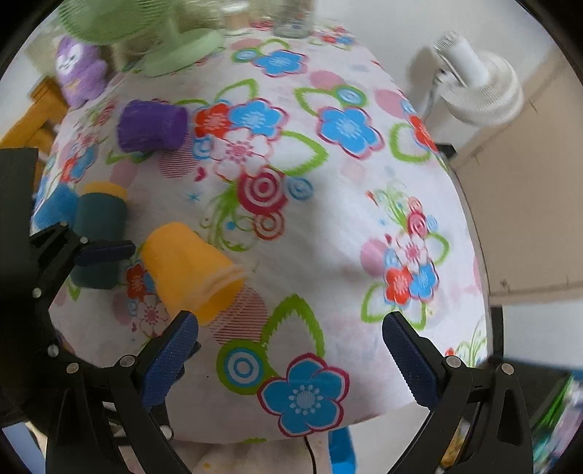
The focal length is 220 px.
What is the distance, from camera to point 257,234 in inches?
8.28

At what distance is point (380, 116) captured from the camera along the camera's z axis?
0.796 ft

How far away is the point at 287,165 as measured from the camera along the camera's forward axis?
0.224m

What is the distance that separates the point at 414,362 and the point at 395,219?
17.2 cm

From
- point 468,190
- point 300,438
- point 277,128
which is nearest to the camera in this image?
point 300,438

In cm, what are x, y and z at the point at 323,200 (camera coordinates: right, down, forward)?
(3.4, -4.8, 21.7)

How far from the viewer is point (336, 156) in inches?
8.94

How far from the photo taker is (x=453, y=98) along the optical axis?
38.6cm

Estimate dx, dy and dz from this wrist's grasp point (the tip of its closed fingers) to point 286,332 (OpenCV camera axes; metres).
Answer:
(-0.004, 0.039, 0.064)

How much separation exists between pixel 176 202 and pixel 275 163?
0.376 feet

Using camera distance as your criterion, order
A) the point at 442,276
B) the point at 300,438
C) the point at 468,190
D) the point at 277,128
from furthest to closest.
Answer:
the point at 468,190, the point at 277,128, the point at 442,276, the point at 300,438

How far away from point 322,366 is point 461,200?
4.457 ft

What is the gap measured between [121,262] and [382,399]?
1.051 feet

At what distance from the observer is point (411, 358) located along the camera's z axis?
0.248 feet

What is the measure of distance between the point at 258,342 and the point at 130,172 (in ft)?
0.853

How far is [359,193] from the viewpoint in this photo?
8.63 inches

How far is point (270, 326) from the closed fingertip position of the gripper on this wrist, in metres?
0.076

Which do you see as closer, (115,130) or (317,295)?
(317,295)

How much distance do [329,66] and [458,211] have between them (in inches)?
11.26

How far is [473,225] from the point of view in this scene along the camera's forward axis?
3.285 ft

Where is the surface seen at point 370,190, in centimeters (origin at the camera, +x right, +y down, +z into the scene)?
(8.5, -6.2, 22.0)

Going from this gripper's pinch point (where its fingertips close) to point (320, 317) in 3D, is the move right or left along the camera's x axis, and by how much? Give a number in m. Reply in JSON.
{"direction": "right", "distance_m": 0.027}

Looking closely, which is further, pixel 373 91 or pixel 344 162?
pixel 373 91

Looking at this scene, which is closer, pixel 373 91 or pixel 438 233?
pixel 438 233

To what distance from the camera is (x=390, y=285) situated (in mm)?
202

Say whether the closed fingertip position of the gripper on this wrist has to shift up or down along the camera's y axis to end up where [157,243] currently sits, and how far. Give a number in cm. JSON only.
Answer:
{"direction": "up", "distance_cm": 4.1}

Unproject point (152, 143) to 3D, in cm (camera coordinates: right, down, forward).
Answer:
(-15.6, -12.0, 19.8)
